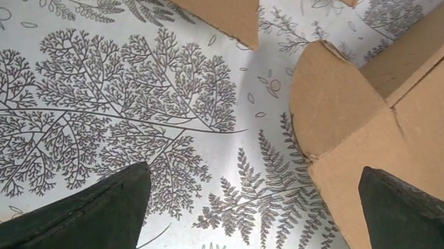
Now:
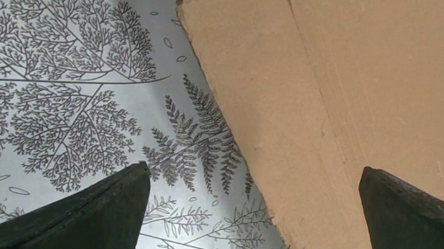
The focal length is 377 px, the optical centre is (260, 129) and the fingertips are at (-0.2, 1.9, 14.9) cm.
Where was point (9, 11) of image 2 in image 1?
[119, 54]
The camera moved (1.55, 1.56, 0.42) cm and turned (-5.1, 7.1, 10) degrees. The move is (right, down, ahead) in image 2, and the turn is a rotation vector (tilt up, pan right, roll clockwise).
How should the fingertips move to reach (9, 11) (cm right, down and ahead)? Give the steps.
Match in image 1: (119, 54)
Lens distortion: too large to triangulate
Depth by eye ≈ 17.7 cm
Right of the camera ≈ -12.0 cm
Down from the camera ≈ -5.6 cm
Offset = (right, down, depth) - fingertips = (-12.0, -5.6, 17.7) - (-0.2, 1.9, 14.9) = (-11.8, -7.5, 2.8) cm
Would closing now pinch that exact spot? no
